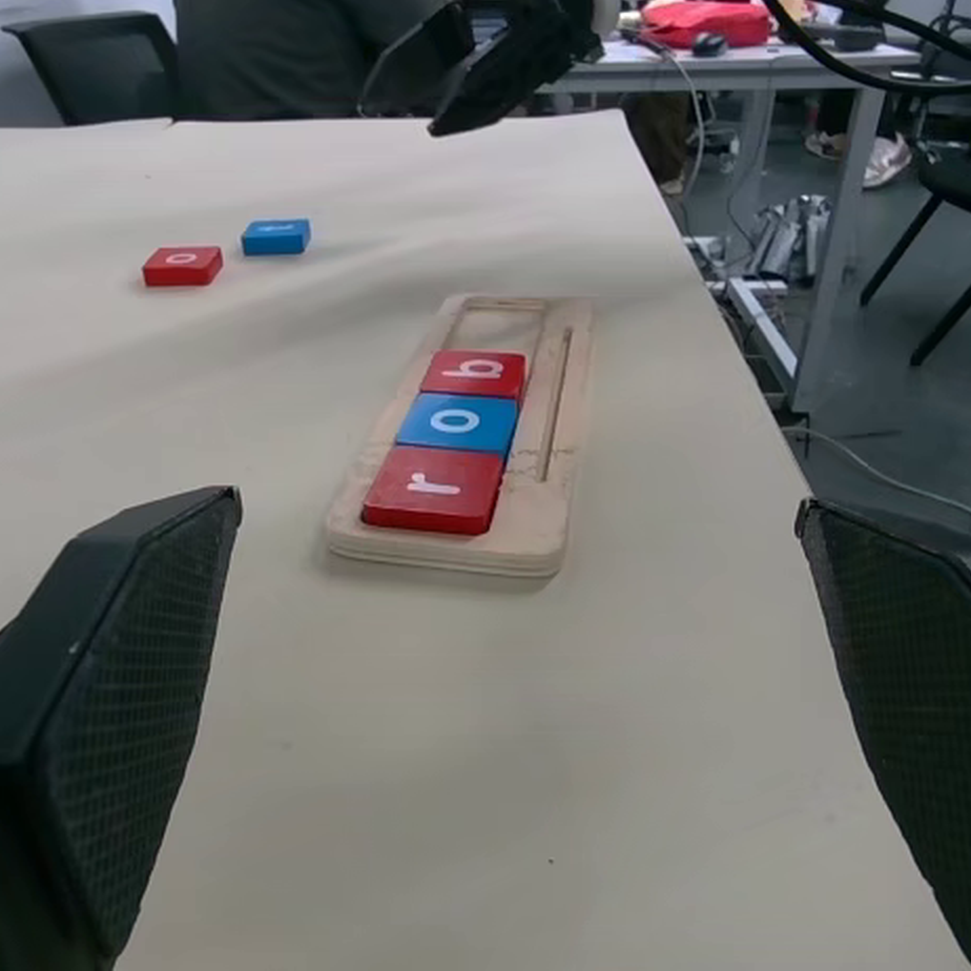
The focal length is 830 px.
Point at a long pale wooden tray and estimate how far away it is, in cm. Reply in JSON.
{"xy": [541, 328], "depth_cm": 32.7}
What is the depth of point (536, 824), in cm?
15.6
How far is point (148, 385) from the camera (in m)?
0.32
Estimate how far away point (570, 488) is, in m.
0.23
